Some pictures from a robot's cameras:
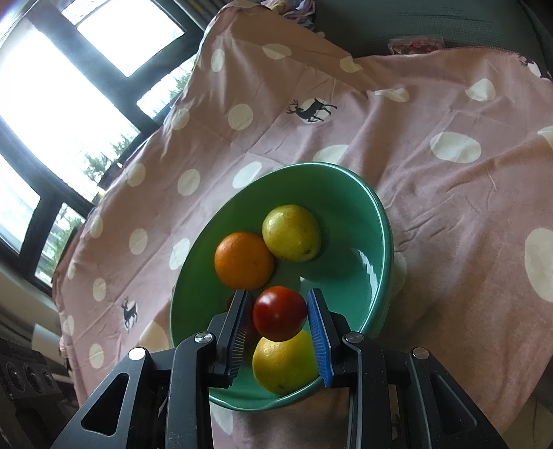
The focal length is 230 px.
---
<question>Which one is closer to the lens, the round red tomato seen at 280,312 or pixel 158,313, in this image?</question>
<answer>I'd say the round red tomato seen at 280,312.</answer>
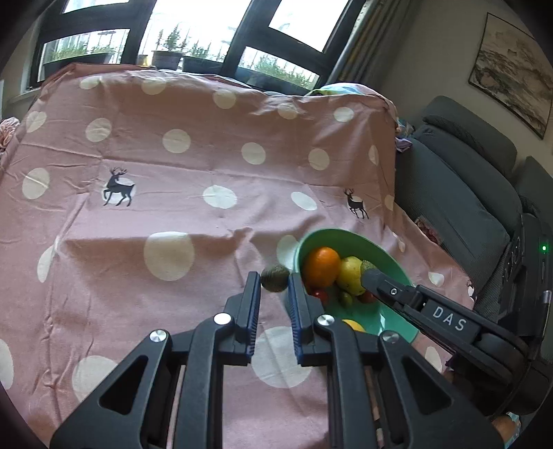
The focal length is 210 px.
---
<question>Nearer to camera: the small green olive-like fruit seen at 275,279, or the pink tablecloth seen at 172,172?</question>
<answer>The small green olive-like fruit is closest.</answer>
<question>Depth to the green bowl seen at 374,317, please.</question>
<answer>It's 11.4in away.</answer>
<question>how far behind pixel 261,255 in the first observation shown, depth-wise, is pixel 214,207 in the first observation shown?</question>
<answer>Depth difference is 7.4in.</answer>
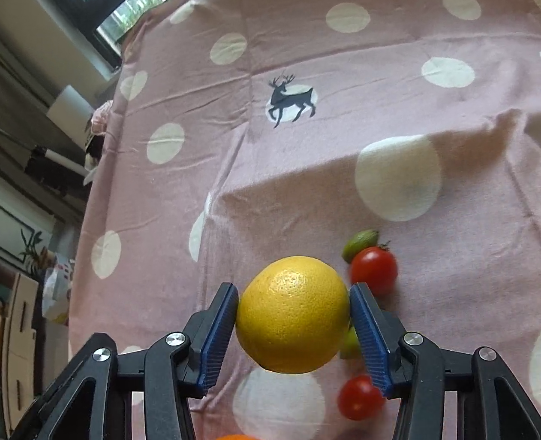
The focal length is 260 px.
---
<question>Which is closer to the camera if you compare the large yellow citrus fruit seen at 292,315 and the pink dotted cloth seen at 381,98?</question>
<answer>The closer one is the large yellow citrus fruit.</answer>
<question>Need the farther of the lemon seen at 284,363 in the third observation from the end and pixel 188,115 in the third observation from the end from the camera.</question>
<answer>Pixel 188,115 in the third observation from the end, I'd say.</answer>
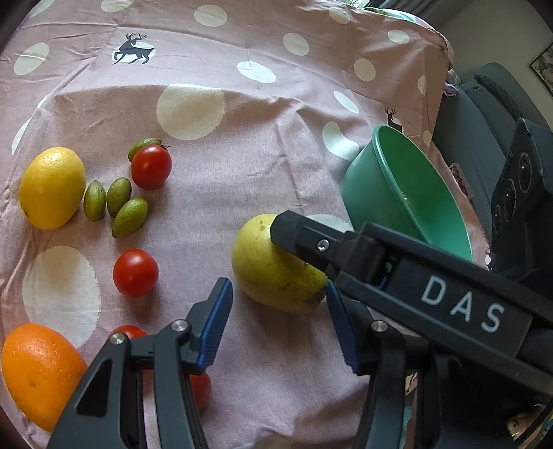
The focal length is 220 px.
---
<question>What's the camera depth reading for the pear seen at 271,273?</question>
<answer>4.3in from the camera.</answer>
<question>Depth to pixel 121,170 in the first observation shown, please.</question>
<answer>Roughly 22.2in.</answer>
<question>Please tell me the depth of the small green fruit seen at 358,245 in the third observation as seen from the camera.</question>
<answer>6.7in or so.</answer>
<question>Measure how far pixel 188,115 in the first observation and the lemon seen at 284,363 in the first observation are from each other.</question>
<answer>Around 23.5in, point to point.</answer>
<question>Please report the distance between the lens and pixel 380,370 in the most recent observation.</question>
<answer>Estimated at 2.1in.</answer>
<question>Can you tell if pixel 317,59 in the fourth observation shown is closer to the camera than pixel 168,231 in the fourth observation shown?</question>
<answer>No</answer>
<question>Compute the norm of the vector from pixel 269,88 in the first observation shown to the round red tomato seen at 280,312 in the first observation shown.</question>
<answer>I get 19.5in.</answer>
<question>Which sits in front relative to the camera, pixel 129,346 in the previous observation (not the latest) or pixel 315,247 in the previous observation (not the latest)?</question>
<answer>It's pixel 315,247 in the previous observation (not the latest).</answer>
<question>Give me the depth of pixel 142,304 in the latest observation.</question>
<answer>The depth is 4.5in.</answer>
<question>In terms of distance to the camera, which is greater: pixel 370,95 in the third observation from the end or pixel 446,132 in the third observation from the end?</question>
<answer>Probably pixel 446,132 in the third observation from the end.</answer>
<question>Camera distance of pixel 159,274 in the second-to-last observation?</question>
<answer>Around 10.7in.</answer>
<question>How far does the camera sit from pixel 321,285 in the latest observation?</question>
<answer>I'd say 4.5in.</answer>
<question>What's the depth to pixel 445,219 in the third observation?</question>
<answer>Pixel 445,219 in the third observation sits about 6.1in away.</answer>
